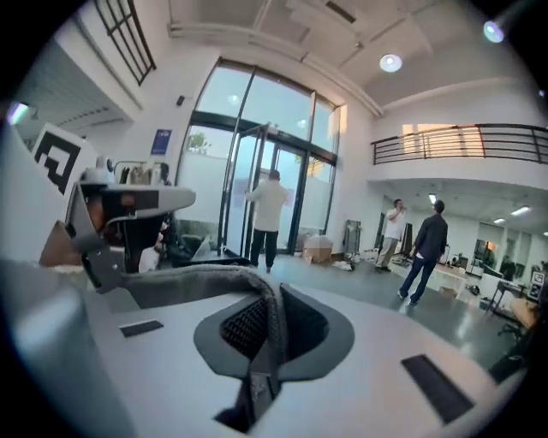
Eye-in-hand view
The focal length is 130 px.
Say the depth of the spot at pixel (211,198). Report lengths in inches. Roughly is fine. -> 91 inches.
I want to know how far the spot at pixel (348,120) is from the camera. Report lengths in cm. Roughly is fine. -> 282 centimetres.
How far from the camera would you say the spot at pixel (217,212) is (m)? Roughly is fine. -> 2.39 metres.
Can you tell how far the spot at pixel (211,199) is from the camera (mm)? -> 2301 millimetres.
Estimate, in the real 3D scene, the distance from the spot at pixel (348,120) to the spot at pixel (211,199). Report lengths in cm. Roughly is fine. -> 408 centimetres.
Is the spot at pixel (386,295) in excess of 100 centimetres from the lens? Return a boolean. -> True
